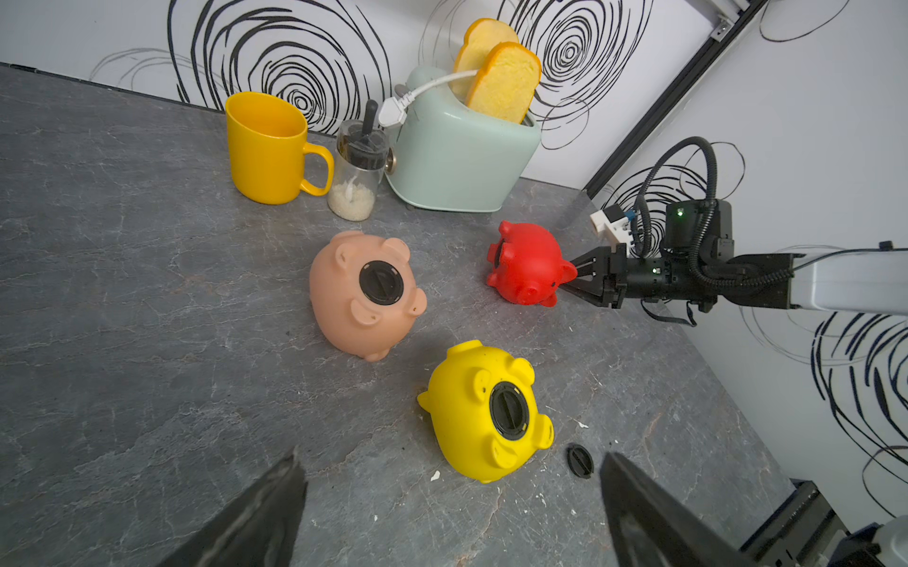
The yellow piggy bank at (490,424): how far in front of the fingers, along the direction the hand points? In meters, please. Format: JSON
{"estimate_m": 0.125}
What advance is still needed to bring the fingertips level with the red pig? In meters, please. Format: JSON
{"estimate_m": 0.342}
Tell me whether the jaws would still fall short of the pink piggy bank at (367,298) once pushed 0.086 m along their axis. Format: JSON
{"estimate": true}
Does the pink piggy bank at (367,298) appear on the right-hand side relative to the gripper? Format: JSON
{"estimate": false}
